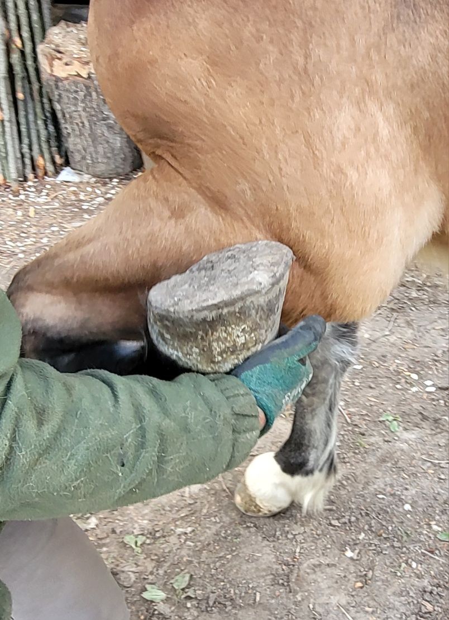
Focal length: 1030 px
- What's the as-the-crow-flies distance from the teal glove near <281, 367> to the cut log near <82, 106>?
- Roughly 1.49 meters in a straight line.
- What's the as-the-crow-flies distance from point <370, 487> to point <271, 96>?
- Roughly 0.74 meters in a straight line.
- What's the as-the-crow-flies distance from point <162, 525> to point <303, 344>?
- Roughly 0.54 meters in a straight line.
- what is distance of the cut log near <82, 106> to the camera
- The camera is 2.40 meters from the cut log near <82, 106>.
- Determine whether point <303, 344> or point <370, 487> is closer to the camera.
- Point <303, 344> is nearer the lens.
